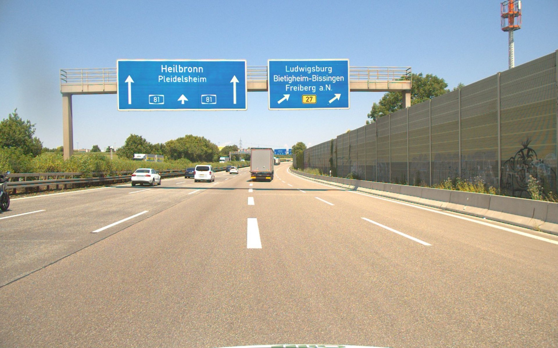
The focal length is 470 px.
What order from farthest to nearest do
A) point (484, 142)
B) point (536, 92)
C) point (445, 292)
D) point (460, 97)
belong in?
point (460, 97) > point (484, 142) > point (536, 92) > point (445, 292)

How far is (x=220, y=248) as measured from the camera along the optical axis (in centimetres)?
908

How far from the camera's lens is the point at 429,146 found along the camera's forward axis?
28.1 m

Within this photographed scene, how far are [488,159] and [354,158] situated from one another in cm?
2807

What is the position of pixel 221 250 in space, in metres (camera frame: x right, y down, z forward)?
(-1.18, 1.45, 8.91)

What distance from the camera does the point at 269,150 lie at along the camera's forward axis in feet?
184

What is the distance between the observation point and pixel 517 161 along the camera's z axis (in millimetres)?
18734

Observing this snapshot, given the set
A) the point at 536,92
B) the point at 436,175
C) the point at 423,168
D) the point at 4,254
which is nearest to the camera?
the point at 4,254

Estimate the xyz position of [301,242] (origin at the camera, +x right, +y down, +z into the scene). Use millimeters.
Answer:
(386, 1473, 10229)

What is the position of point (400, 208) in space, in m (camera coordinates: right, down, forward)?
(4.98, 1.50, 19.96)

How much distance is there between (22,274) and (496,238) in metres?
9.93

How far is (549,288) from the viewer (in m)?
6.34

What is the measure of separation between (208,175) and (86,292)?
4487cm

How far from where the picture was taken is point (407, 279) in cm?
676

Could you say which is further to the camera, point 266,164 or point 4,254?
point 266,164

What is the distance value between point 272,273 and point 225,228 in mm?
5839

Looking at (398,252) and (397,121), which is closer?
(398,252)

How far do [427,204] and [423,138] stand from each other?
745 cm

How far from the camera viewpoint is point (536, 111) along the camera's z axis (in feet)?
57.0

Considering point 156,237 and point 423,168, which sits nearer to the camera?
point 156,237

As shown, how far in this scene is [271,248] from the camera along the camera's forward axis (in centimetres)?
915

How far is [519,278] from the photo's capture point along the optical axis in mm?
6952

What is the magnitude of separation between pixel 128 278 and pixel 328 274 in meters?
2.87
